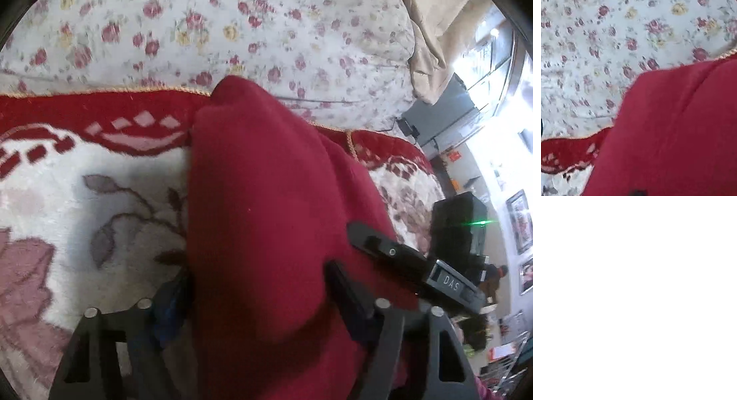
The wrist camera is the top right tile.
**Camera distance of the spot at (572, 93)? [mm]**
632mm

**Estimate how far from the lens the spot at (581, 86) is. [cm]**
59.2cm

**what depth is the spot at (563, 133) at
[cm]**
75.4cm

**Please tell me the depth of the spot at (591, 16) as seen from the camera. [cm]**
47.2cm

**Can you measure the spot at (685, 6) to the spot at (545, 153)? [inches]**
25.2in

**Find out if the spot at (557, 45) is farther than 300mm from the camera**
yes

